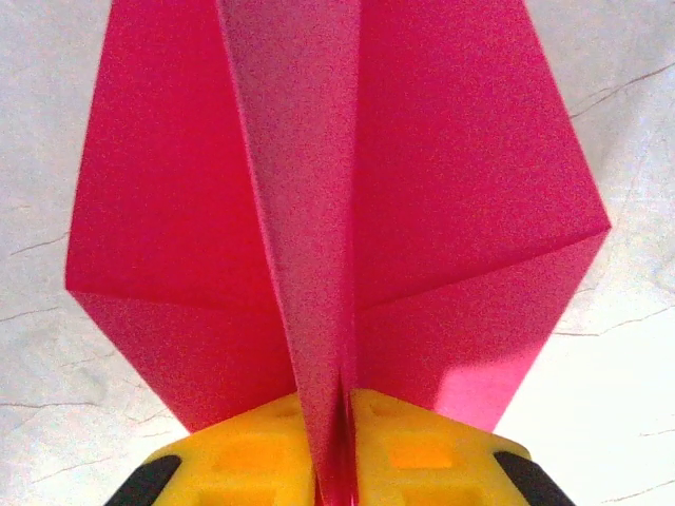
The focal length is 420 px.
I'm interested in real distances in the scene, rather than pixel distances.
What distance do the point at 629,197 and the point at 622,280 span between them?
19 mm

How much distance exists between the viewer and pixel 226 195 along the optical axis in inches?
3.45

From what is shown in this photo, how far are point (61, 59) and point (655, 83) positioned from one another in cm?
12.4

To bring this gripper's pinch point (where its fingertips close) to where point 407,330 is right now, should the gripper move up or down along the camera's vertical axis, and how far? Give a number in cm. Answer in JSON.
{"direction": "up", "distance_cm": 1.9}

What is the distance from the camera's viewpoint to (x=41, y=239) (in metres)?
0.10

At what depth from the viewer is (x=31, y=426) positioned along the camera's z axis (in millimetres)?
109

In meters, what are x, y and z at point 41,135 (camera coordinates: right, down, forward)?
(-0.064, -0.026, 0.090)

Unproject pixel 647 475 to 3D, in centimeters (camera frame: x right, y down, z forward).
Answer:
(8.3, 5.8, 10.8)

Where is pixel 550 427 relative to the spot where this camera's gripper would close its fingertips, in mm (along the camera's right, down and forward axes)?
(55, 9, 13)

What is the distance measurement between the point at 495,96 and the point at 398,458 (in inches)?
2.74

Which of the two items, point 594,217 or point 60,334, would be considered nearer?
point 594,217

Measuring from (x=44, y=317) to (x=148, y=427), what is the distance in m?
0.04

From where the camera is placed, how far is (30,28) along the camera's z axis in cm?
8.5

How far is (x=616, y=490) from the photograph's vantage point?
0.359 ft

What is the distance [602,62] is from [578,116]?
0.01m

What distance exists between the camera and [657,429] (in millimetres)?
105

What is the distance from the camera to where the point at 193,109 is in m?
0.08

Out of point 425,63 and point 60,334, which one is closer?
point 425,63

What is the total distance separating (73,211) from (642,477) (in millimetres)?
154

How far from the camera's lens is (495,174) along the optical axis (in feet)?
0.27

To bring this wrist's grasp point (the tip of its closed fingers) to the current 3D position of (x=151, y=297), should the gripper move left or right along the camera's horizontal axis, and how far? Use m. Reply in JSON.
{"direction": "left", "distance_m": 0.040}

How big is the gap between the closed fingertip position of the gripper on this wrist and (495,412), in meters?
0.04

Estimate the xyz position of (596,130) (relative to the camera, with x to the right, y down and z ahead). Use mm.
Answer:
(56, -26, 87)

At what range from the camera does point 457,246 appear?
85 mm
